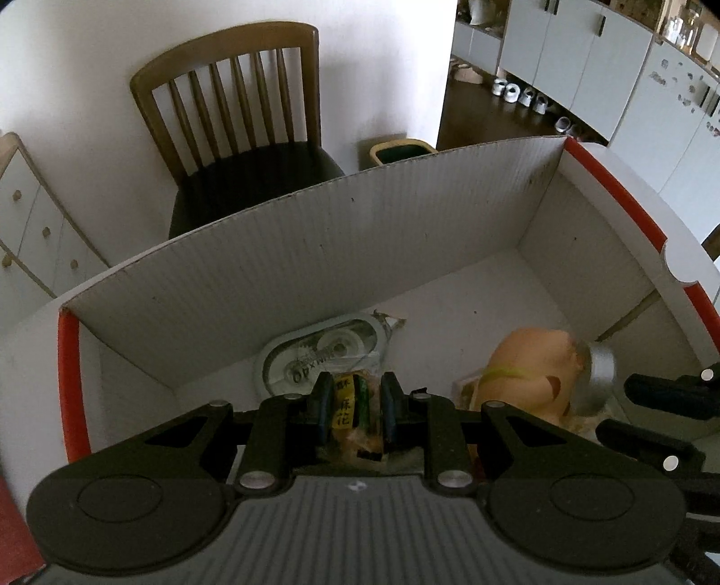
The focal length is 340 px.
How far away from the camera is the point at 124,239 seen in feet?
2.858

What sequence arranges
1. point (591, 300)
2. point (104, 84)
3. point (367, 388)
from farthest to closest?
point (104, 84) > point (591, 300) > point (367, 388)

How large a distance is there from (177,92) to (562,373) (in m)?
0.893

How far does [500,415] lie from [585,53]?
2.196m

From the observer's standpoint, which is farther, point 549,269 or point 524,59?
point 524,59

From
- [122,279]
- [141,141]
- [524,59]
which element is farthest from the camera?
[524,59]

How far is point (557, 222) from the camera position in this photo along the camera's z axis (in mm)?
192

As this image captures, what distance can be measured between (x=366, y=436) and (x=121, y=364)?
119 millimetres

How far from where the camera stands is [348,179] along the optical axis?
0.409 feet

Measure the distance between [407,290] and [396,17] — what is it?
0.931 metres

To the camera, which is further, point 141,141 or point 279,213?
point 141,141

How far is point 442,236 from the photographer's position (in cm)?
18.4

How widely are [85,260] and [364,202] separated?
98.7 centimetres

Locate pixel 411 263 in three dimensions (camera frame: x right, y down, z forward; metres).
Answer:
(0.033, -0.021, 0.194)

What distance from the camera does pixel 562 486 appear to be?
0.048 m

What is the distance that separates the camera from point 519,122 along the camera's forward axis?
5.703 ft

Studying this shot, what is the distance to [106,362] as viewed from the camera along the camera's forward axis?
11.8cm

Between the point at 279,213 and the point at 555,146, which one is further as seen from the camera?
the point at 555,146

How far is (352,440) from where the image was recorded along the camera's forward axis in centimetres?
12.0

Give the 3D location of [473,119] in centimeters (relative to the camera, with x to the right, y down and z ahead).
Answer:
(70.3, -106.3, 171.2)

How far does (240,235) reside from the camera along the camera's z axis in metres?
0.121

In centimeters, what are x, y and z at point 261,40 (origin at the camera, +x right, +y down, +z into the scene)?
(-21.8, -59.9, 58.9)

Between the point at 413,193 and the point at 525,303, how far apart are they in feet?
0.433
